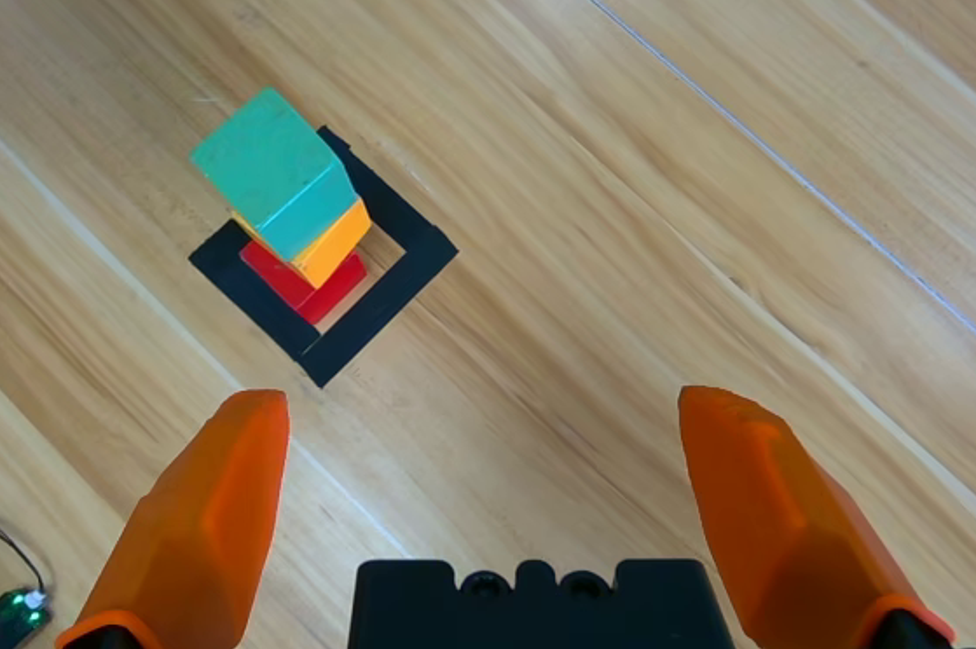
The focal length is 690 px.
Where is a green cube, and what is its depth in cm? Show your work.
Pixel: (266, 159)
Endpoints: (228, 118), (327, 229)
Size in the image = √((327 - 228)² + (229 - 118)²) = 149 px
True size ≈ 5.3 cm
Distance from the camera = focal length × true size / size in the image = 690 × 5.3 / 149 = 24.5 cm
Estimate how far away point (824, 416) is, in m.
0.348
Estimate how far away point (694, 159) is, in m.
0.364
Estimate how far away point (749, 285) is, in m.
0.356
